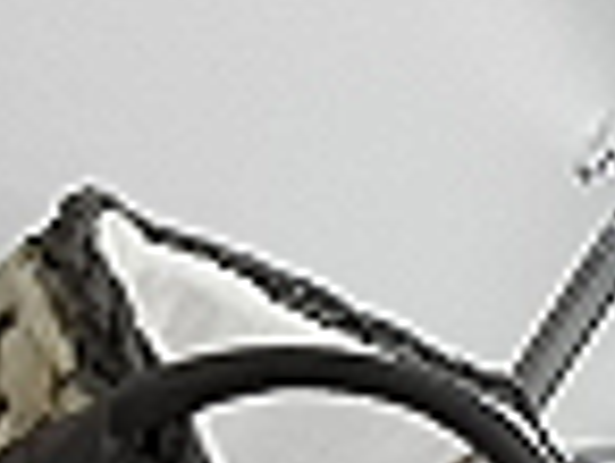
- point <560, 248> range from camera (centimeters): 154.1
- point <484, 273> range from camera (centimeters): 133.6
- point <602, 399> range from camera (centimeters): 264.2
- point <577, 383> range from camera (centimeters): 222.2
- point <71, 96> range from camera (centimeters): 62.2
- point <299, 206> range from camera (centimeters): 88.1
